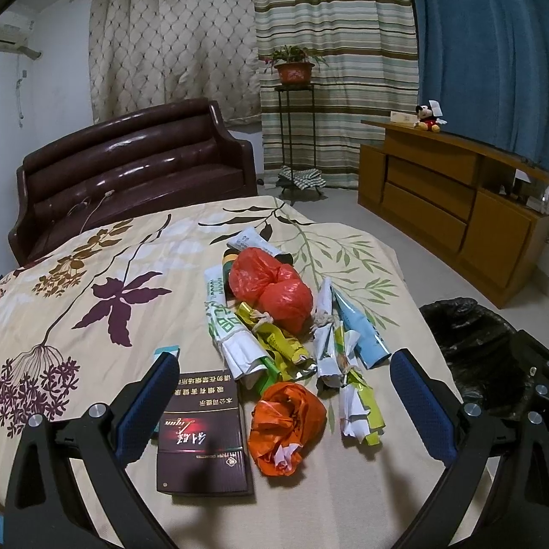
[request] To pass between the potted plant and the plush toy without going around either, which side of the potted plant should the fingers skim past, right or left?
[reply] Right
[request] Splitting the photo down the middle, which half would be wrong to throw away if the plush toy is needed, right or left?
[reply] Right
